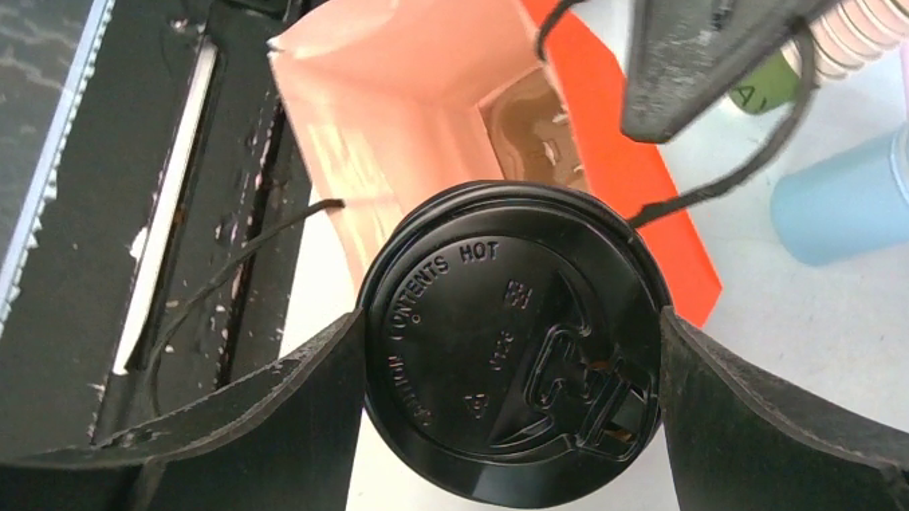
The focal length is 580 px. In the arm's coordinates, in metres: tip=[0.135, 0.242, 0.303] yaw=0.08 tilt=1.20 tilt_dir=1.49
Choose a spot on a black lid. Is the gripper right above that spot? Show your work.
Black lid: pixel (510, 342)
Where the gripper would land: (513, 326)
Error right in the picture: about -0.002 m
Error up in the picture: about -0.005 m
Picture right, in the arm's axes = (cos(yaw), sin(yaw)) = (cos(0.08), sin(0.08)) = (0.997, 0.080)
Picture up, in the arm's axes = (-sin(yaw), cos(yaw)) = (-0.080, 0.997)
Move = error right * picture right + error up * picture up = -0.002 * (0.997, 0.080) + (-0.005) * (-0.080, 0.997) = (-0.002, -0.005) m
Goal = tip + move = (0.135, 0.242) + (-0.002, -0.005) = (0.133, 0.237) m
Length of the move = sqrt((-0.002)^2 + (-0.005)^2) = 0.005 m
Lined up (within 0.02 m)? 0.005 < 0.02, so yes
